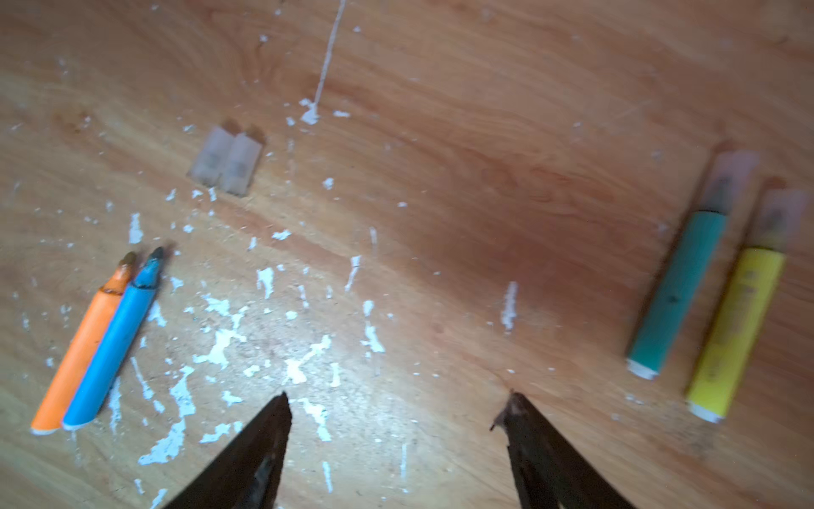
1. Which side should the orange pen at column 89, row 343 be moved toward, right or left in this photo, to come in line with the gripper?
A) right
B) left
A) right
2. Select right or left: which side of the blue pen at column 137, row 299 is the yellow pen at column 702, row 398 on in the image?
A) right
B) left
A) right
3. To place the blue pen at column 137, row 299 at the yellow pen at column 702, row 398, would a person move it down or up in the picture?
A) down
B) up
A) down
